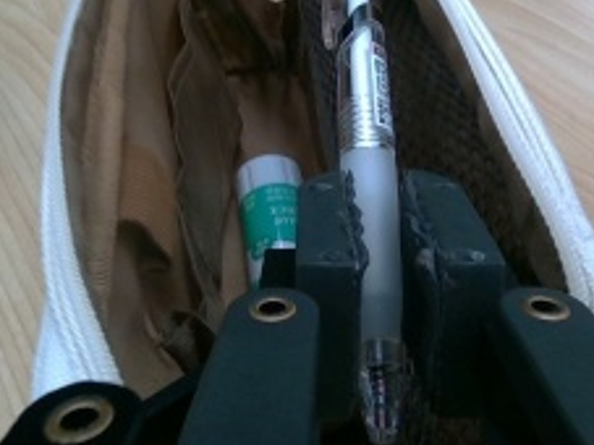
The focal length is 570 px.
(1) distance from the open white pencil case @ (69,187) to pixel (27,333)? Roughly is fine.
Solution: roughly 12 centimeters
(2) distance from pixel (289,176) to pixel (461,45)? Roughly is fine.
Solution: roughly 10 centimeters
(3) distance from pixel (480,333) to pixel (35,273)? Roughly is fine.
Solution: roughly 19 centimeters
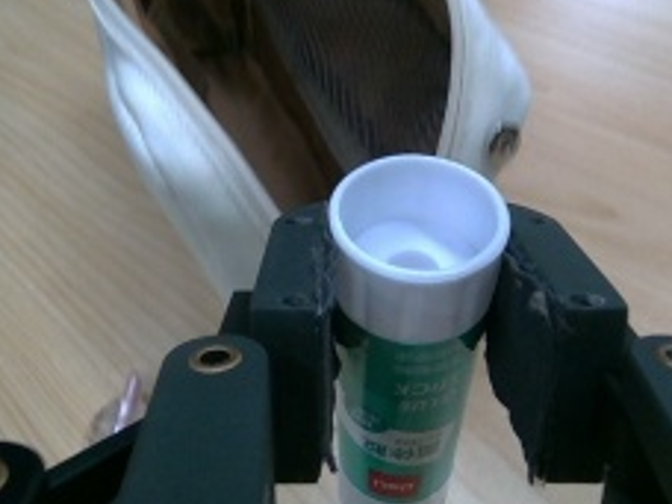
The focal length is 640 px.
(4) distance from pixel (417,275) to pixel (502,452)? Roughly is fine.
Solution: roughly 12 centimeters
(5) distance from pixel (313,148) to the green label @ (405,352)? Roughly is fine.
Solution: roughly 20 centimeters
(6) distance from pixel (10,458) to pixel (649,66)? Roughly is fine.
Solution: roughly 34 centimeters
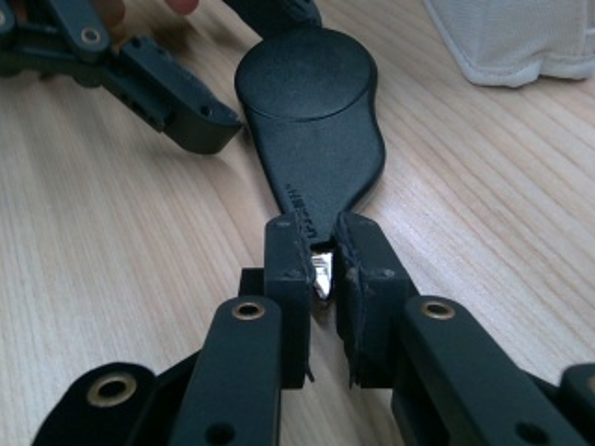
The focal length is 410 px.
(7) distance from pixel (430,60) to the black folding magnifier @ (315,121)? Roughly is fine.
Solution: roughly 8 centimeters
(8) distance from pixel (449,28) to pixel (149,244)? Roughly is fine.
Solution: roughly 13 centimeters
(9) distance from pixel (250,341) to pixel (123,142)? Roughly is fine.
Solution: roughly 12 centimeters
